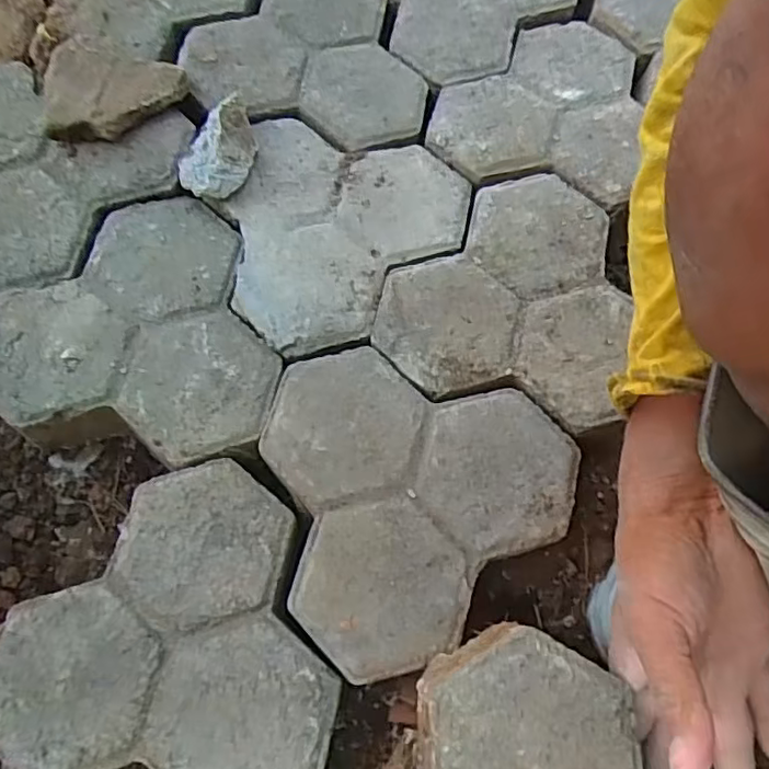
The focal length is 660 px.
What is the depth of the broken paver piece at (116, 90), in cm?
48.0
